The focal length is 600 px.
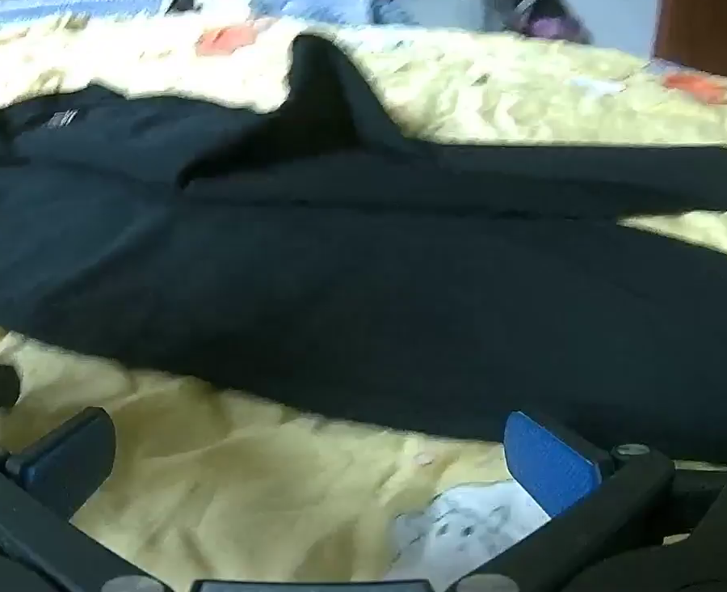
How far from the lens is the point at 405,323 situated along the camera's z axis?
236 millimetres

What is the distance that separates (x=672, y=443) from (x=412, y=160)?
0.23m

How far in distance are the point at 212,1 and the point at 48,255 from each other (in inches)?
34.50

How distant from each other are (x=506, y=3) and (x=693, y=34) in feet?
2.77

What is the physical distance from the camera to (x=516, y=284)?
253mm

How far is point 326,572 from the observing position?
0.498ft

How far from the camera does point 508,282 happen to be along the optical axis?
25.4 centimetres

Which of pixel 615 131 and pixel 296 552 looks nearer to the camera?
pixel 296 552

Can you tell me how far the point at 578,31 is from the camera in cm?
208.7

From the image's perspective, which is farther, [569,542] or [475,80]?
[475,80]

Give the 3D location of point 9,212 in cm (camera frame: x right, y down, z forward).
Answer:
(-20.9, -4.9, 31.2)

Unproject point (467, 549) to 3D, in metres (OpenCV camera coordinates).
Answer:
(0.030, 0.071, 0.158)

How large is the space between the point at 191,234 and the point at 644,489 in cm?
25.6

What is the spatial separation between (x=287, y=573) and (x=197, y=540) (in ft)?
0.09

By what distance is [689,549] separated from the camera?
0.198 ft

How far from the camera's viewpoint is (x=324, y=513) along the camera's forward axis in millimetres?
168

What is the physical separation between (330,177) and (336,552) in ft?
0.72

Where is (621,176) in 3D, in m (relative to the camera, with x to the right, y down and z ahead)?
(0.164, -0.073, 0.353)

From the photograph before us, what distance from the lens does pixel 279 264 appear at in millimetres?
269

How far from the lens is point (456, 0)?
1.87 metres

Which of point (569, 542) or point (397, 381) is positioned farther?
point (397, 381)

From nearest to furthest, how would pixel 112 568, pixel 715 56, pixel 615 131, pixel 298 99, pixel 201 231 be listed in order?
pixel 112 568
pixel 201 231
pixel 298 99
pixel 615 131
pixel 715 56

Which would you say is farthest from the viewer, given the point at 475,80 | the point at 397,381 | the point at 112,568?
the point at 475,80
